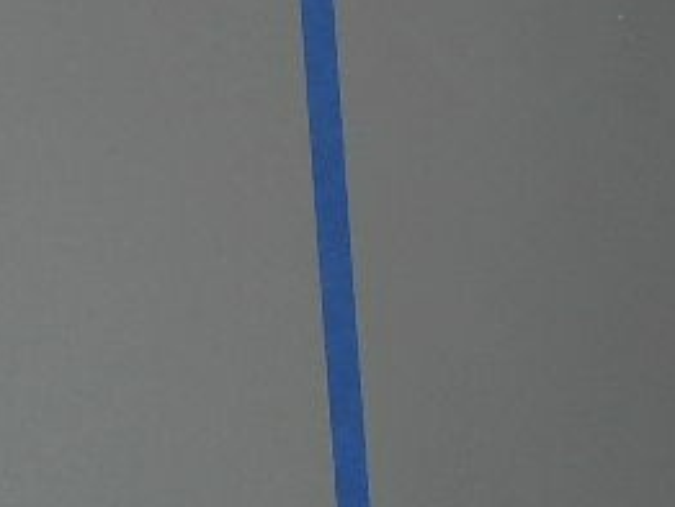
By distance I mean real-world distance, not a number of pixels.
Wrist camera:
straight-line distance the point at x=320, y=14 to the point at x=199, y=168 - 6 centimetres.
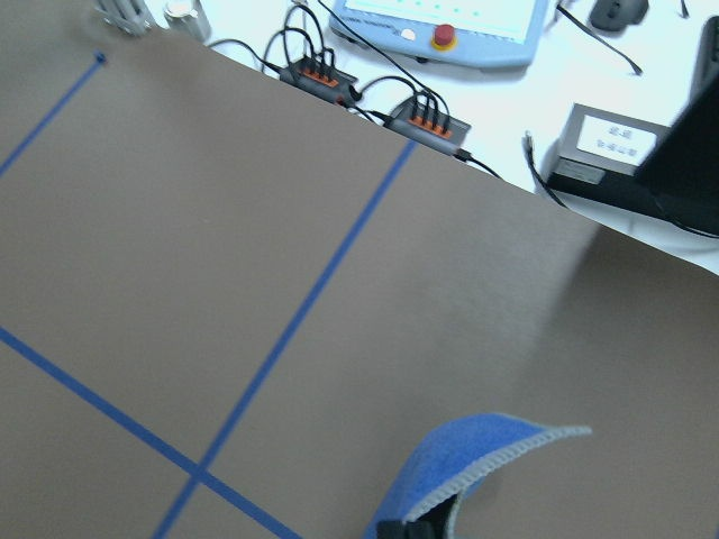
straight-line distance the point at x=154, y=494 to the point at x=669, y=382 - 47 centimetres.
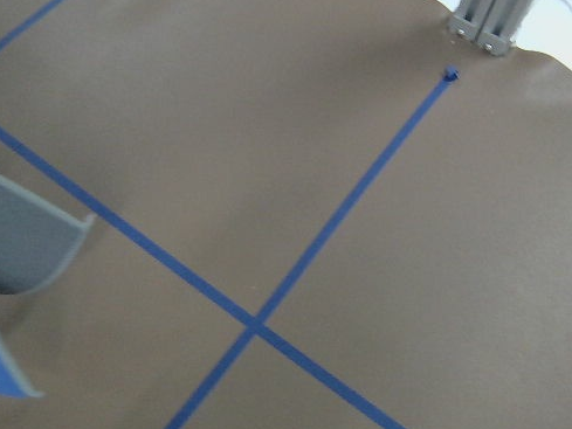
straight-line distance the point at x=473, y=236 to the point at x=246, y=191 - 21 centimetres.
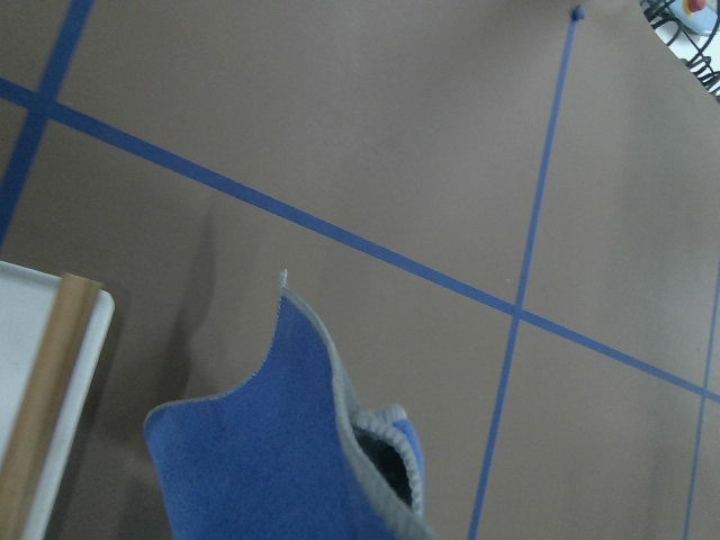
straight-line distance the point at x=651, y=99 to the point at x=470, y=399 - 43 centimetres.
